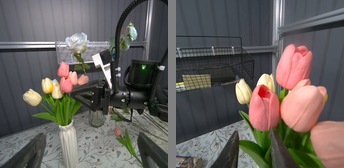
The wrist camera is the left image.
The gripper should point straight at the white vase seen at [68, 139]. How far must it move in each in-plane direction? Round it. 7 centimetres left; 22 centimetres down
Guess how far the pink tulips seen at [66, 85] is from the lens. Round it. 27 centimetres
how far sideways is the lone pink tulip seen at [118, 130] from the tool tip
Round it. 14 centimetres right
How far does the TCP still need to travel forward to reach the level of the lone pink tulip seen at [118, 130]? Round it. 26 centimetres
